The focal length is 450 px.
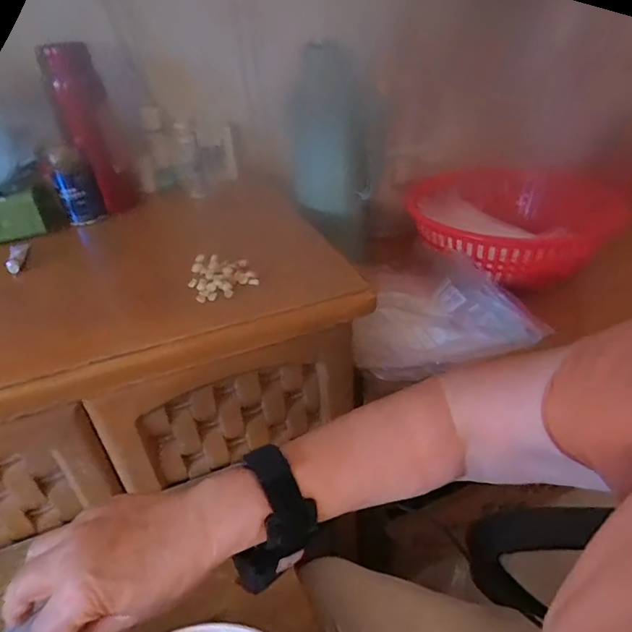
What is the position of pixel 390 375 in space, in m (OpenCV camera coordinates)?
(0.098, 0.079, 0.592)

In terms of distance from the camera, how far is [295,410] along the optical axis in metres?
0.57

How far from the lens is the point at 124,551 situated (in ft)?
0.88

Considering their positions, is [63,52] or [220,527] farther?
[63,52]

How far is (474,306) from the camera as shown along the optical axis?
681 millimetres

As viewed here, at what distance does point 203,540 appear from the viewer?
0.914 ft

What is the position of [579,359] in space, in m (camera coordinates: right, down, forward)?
(0.153, 0.025, 0.261)

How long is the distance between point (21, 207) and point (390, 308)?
0.57 meters

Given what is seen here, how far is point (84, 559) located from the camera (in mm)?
260

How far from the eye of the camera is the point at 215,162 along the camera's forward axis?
32.52 inches

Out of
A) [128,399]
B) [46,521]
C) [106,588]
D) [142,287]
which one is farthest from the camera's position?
[142,287]

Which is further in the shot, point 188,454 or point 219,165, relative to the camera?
point 219,165

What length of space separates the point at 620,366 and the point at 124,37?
0.82 meters

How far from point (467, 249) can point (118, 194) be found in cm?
58.6

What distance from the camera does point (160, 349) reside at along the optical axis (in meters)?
0.43

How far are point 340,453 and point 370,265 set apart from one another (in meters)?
0.58

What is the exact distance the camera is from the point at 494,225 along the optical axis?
3.207ft

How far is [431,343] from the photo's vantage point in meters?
0.65

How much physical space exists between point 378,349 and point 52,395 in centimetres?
39.6

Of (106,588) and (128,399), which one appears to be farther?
(128,399)

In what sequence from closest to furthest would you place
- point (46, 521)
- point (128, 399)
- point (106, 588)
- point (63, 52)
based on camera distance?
point (106, 588) → point (128, 399) → point (46, 521) → point (63, 52)

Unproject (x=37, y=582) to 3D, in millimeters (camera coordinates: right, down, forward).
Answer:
(-169, 162, 273)

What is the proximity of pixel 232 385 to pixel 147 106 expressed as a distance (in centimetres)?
56.7
